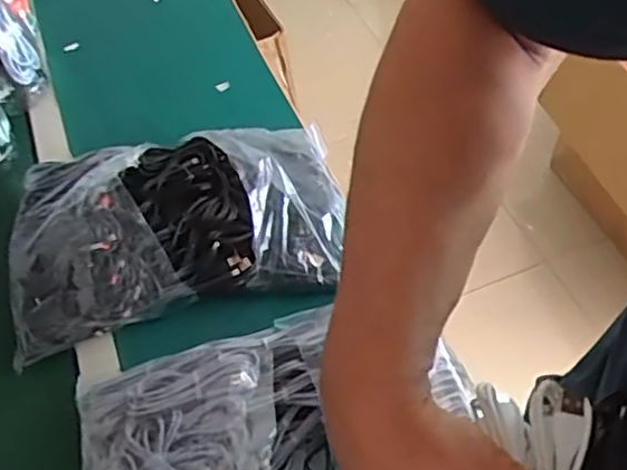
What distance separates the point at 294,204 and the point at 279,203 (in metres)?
0.02

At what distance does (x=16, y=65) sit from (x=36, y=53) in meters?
0.03

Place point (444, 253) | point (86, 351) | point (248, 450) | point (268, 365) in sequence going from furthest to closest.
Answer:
point (86, 351) → point (268, 365) → point (248, 450) → point (444, 253)

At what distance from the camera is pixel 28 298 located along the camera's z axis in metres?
0.69

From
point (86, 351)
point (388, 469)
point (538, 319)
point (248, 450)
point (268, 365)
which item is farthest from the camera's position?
point (538, 319)

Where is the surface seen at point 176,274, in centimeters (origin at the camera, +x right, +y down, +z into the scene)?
(-14.5, 4.2, 72.9)

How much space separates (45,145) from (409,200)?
82.5cm

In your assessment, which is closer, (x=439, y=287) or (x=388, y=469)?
(x=388, y=469)

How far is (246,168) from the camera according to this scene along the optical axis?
742 mm

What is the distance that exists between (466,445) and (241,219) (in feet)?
1.62

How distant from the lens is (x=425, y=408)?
0.957 feet

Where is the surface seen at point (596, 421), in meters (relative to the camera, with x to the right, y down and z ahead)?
(0.137, 0.091, 0.320)

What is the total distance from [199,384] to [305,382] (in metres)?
0.10

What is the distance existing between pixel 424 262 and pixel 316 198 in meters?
0.45

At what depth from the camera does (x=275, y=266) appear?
721 millimetres

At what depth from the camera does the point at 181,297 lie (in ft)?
2.33

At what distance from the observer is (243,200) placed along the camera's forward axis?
760 mm

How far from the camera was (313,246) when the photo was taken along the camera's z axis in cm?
72.9

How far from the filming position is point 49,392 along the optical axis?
2.248 feet

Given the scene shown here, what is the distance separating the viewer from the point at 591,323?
4.935 ft

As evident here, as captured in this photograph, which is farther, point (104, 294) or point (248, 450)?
point (104, 294)

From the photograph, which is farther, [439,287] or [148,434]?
[148,434]

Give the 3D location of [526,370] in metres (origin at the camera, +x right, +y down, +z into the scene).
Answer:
(0.476, 0.302, 1.478)
